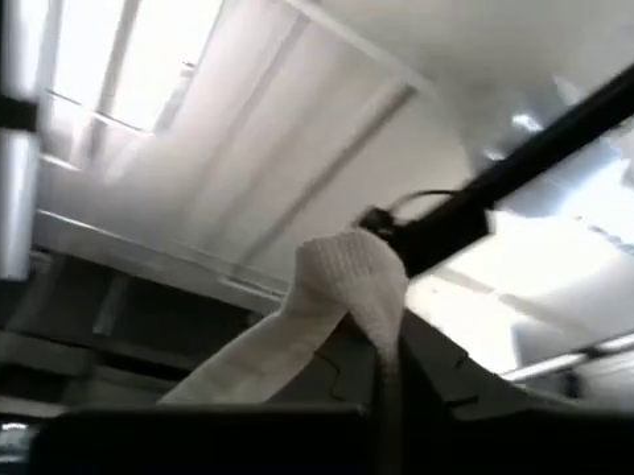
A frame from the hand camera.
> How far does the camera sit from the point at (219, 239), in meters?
It's about 2.715m away.
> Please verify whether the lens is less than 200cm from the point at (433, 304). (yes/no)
no
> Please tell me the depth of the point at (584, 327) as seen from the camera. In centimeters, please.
It's 324.0cm away.
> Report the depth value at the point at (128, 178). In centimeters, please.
Roughly 230.7cm.
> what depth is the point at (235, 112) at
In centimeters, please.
The point at (235, 112) sits about 189.4cm away.
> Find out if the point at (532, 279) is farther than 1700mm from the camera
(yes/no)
yes
